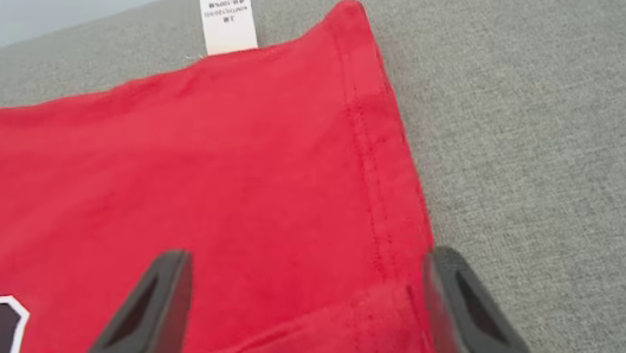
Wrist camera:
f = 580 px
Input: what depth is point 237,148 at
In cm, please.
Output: About 23.3cm
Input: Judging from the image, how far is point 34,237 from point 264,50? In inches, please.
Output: About 5.0in
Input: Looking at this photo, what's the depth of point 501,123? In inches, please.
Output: About 8.4in
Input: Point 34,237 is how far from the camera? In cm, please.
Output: About 22.2cm
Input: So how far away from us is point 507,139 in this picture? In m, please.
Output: About 0.207m
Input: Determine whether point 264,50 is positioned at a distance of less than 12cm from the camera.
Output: No
